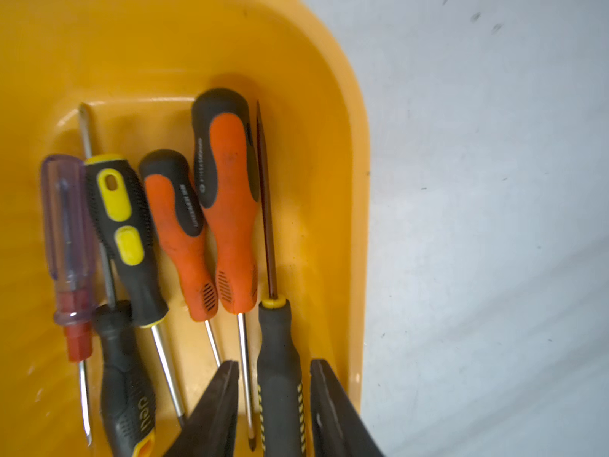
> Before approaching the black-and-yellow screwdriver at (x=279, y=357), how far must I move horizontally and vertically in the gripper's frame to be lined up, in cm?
0.2 centimeters to the right, then 3.0 centimeters down
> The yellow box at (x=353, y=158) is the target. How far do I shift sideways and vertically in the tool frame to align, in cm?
2.5 centimeters to the right, then 7.0 centimeters up
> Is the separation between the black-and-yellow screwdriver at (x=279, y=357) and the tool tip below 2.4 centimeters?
No
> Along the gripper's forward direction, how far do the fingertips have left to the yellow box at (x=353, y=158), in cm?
About 2.1 centimeters
